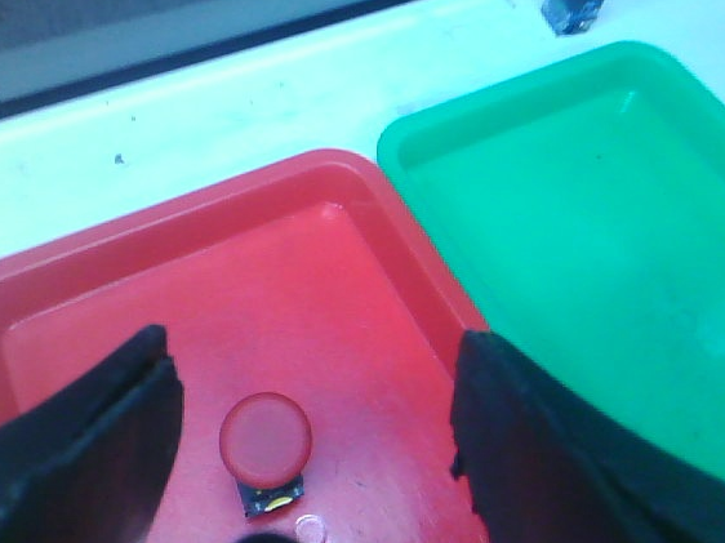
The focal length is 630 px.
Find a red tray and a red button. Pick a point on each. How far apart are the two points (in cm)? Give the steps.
Red tray: pixel (292, 276), depth ≈ 38.7 cm
Red button: pixel (266, 431), depth ≈ 26.2 cm
Offset across the image ≈ 5.4 cm
Depth offset = 38.7 − 26.2 = 12.5 cm
Straight-line distance = √(offset across the image² + depth offset²) = √(5.4² + 12.5²) = 13.6 cm
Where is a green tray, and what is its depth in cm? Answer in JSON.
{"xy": [570, 186], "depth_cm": 44.8}
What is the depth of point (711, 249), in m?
0.43
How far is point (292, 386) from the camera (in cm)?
35.0
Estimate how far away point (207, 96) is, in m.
0.46
